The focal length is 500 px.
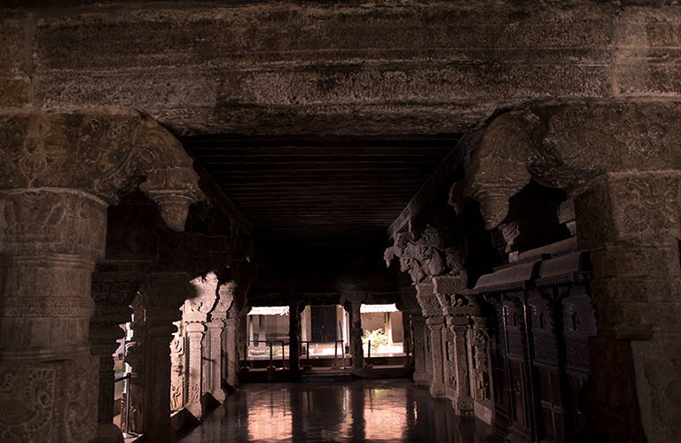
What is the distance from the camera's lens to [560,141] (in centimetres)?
236

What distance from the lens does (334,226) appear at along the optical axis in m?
8.13

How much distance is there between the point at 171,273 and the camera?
5.78 m

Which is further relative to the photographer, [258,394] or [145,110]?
[258,394]

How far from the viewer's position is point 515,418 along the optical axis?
16.9ft

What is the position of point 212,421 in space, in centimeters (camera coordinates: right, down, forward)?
(-184, 287, 719)

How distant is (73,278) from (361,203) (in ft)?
14.4

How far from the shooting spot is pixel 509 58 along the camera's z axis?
7.79ft

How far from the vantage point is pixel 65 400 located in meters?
2.12

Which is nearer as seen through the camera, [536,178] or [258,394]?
[536,178]

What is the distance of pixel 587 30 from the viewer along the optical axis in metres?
2.39

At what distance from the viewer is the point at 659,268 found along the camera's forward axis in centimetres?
228

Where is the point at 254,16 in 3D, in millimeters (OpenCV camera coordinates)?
(-410, -974, 2379)

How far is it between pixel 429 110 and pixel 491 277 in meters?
3.52

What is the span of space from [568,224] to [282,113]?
3472mm

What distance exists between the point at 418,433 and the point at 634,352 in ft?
14.4

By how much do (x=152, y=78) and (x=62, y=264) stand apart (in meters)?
0.95

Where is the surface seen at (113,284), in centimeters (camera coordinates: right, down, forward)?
(-212, 59, 468)

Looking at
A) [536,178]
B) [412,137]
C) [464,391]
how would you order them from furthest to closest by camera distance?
[464,391]
[412,137]
[536,178]

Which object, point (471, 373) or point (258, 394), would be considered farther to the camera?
point (258, 394)

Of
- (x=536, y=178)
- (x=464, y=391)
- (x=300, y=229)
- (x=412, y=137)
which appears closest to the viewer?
(x=536, y=178)

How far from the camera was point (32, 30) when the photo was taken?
7.82ft

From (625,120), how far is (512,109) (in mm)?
528
